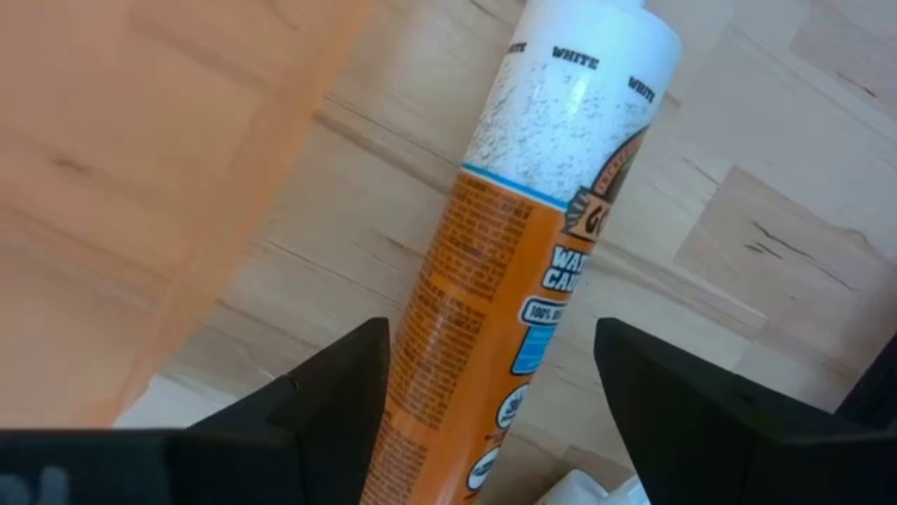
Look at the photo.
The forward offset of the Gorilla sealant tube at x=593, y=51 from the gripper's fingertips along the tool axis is 3.2 cm.
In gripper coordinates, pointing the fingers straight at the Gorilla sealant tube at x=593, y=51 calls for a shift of 2.7 cm to the right and 6.3 cm up.
